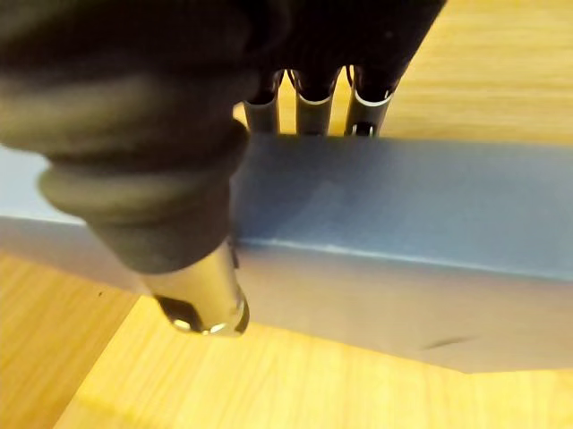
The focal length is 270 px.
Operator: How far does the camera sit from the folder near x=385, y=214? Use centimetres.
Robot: It's about 10.0 centimetres away.
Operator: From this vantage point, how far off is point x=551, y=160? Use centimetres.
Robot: Estimated at 9.4 centimetres.
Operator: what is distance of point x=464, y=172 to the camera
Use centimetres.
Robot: Around 10.0 centimetres.
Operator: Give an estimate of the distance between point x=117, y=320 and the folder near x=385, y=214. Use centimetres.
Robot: Straight line: 37.2 centimetres.
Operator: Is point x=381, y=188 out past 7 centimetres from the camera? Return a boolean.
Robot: True
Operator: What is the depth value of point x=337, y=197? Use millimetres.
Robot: Depth: 107 millimetres.
